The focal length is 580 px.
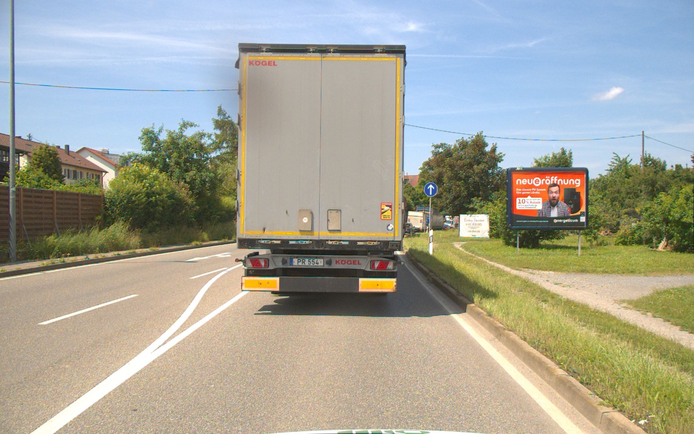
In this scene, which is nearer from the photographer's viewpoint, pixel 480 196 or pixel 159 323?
pixel 159 323

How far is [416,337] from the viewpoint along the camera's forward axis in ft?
24.8

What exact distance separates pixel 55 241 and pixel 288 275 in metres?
11.2

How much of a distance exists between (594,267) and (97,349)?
20.4 metres

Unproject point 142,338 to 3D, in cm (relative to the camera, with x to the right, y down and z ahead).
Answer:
(-262, 149, 728)

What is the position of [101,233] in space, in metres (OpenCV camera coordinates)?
(-8.94, 0.66, 20.75)

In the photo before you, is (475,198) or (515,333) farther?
(475,198)

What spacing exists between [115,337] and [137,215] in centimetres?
1815

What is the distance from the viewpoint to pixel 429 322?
337 inches

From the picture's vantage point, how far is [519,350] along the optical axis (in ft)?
21.6

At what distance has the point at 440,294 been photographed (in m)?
11.7

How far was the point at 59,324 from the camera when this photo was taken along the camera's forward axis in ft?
26.4

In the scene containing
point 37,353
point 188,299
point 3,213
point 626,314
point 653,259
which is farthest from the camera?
point 653,259

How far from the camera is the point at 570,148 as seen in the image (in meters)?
60.1

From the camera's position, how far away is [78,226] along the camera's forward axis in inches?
819

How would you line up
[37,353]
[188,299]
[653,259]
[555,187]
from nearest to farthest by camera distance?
[37,353], [188,299], [653,259], [555,187]

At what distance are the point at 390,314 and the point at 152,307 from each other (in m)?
3.95

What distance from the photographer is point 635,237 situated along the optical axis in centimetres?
3669

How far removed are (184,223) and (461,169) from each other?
92.7 feet

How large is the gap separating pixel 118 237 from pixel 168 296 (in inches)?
473

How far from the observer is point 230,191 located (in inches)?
1616

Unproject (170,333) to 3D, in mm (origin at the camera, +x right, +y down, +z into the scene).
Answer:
(-2391, 1496, 7641)

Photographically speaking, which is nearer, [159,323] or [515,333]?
[515,333]
